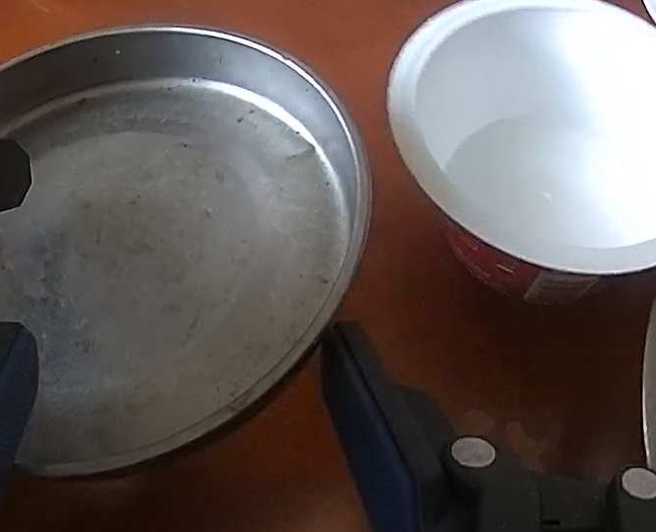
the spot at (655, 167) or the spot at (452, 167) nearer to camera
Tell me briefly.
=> The spot at (655, 167).
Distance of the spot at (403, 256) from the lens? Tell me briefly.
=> Maybe 8.1 inches.
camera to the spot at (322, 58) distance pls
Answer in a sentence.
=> It's 10.2 inches away.
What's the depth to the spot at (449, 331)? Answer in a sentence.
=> It's roughly 7.5 inches from the lens.
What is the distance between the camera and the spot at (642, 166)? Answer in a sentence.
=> That's 7.4 inches.
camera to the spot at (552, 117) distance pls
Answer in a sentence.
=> Its depth is about 8.5 inches.
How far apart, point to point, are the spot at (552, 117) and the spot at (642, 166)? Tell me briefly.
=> Close to 1.7 inches.
